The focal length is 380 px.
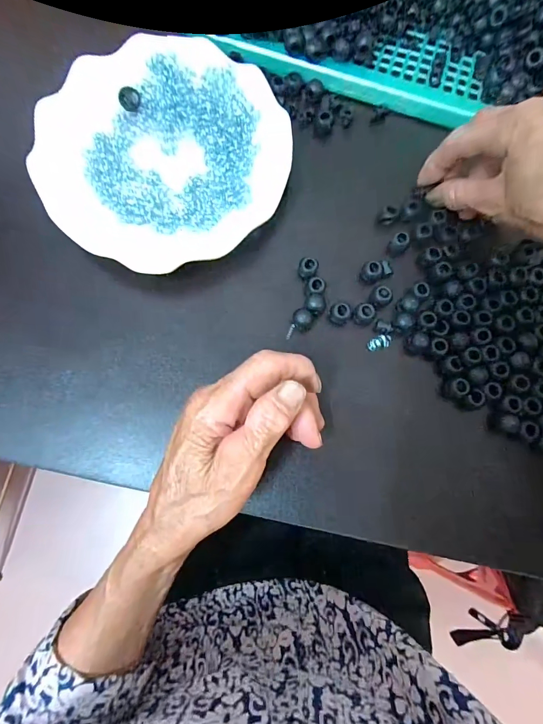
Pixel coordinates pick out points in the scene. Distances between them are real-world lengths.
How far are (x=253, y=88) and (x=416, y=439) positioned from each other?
29.5cm

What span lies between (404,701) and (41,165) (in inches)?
17.92

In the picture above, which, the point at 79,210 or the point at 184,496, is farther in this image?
the point at 79,210

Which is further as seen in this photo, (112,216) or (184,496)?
(112,216)

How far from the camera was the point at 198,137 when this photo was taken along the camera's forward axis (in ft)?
0.971

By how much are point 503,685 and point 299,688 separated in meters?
0.924

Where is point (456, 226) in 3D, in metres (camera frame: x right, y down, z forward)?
(0.142, -0.104, 0.289)

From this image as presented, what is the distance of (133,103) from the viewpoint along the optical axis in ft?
0.968

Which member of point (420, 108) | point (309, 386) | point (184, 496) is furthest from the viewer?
point (420, 108)

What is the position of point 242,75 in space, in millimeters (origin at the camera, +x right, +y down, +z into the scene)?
(-23, -221, 292)

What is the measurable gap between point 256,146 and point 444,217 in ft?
0.507

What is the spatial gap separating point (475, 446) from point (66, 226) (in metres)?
0.330

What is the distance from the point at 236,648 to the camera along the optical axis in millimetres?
324

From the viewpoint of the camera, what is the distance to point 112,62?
0.294 m

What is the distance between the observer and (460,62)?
31.8 cm

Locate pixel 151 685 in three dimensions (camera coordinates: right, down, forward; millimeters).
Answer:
(-93, 252, 294)

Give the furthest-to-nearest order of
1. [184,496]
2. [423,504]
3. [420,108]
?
[420,108] → [423,504] → [184,496]

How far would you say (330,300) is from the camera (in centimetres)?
28.6

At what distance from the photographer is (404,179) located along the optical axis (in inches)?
12.16

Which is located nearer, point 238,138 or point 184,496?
point 184,496

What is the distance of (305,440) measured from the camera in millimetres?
230

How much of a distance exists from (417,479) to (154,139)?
328 mm

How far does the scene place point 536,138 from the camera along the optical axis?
0.220 metres
